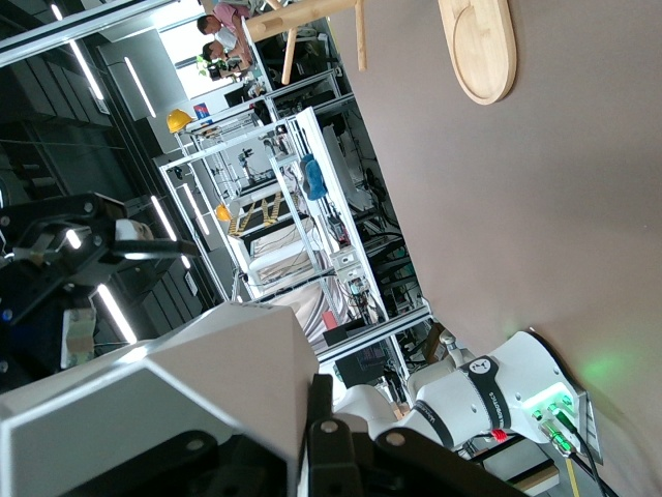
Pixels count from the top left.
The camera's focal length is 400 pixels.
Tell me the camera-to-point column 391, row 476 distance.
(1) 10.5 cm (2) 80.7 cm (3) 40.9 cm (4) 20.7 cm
(1) 10.5 cm
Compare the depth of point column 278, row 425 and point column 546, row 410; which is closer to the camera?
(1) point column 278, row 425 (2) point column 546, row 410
(1) point column 278, row 425
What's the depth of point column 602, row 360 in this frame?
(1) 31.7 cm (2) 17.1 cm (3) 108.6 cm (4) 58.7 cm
(4) 58.7 cm
